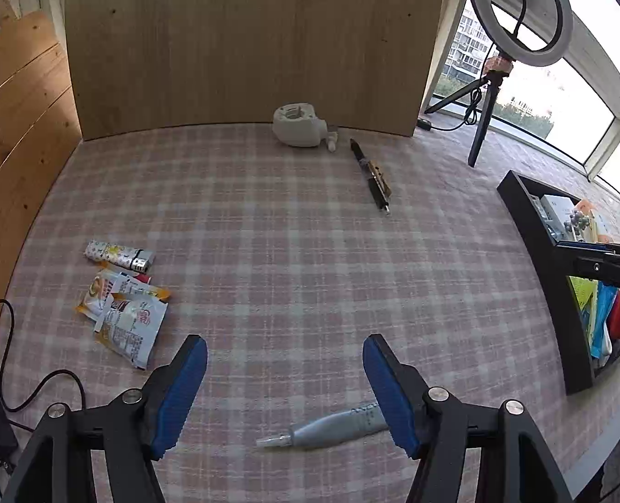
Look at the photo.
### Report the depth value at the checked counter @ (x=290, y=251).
approximately 268 mm

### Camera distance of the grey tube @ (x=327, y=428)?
approximately 180 mm

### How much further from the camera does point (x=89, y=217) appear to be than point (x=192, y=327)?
approximately 40 mm

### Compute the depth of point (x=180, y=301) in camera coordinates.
approximately 222 mm

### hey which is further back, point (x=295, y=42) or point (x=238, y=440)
point (x=295, y=42)

